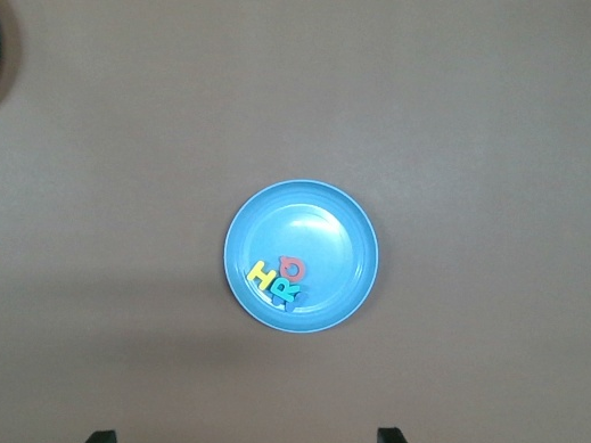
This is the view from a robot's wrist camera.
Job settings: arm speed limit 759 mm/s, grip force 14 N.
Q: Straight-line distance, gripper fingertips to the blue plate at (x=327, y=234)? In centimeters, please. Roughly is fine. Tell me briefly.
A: My estimate: 44 centimetres.
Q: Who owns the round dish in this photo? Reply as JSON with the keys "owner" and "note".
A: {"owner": null, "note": "The photo doesn't show who owns it, so I can't tell."}
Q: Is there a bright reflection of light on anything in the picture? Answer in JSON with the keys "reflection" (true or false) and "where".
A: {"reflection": true, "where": "on the shiny surface of the plate"}
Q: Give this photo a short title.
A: Colorful letters on a plate
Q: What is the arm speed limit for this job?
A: The arm speed limit is 759 mm/s.
